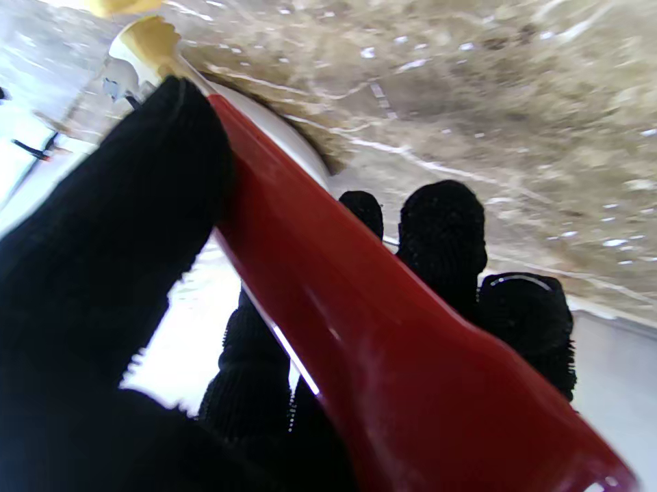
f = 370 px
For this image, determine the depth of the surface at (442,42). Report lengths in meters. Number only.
0.220

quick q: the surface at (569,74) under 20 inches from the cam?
Yes.

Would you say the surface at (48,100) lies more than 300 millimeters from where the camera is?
Yes.

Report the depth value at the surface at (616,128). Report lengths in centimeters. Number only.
22.8

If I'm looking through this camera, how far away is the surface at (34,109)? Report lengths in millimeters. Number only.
789

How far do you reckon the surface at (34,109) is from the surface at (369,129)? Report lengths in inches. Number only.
33.2

